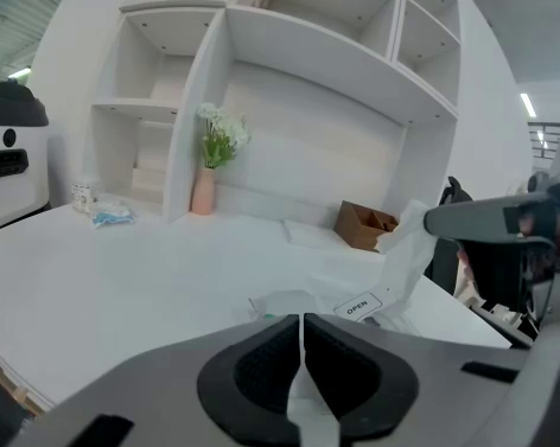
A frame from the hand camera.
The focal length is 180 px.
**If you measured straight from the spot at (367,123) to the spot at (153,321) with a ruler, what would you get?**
75.3 centimetres

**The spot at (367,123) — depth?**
55.8 centimetres

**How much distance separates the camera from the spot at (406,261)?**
13.6 centimetres

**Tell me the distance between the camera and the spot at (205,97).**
37.9 centimetres

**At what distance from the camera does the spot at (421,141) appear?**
48.4 centimetres

